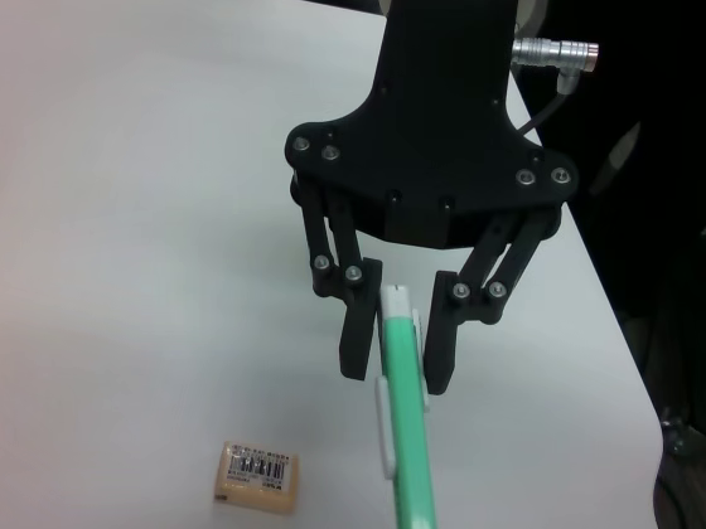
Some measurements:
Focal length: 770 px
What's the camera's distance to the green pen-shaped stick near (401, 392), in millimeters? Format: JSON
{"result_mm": 201}
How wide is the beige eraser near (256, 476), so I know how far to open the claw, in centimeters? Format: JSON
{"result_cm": 3.3}
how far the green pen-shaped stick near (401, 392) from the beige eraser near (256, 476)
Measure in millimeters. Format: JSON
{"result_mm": 130}
